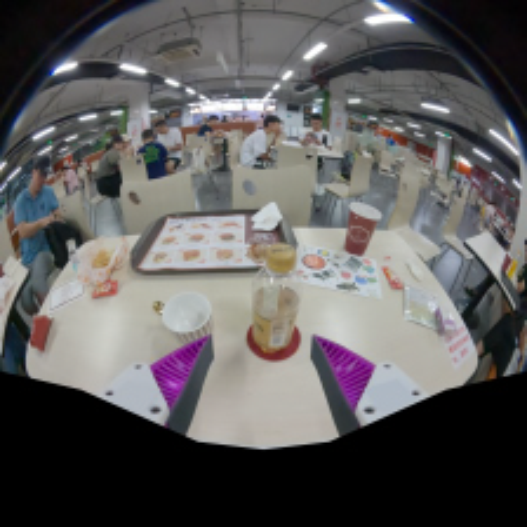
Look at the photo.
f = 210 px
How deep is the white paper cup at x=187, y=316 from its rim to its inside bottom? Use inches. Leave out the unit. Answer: 2.0
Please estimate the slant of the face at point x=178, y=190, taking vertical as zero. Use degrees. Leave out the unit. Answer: 15
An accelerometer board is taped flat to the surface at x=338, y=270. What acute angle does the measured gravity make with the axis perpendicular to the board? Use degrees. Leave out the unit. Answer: 1
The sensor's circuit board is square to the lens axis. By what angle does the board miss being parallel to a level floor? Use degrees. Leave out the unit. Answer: 50
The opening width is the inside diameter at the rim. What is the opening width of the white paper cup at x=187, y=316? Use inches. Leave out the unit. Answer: 3.0
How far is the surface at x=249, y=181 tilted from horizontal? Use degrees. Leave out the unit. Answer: 75
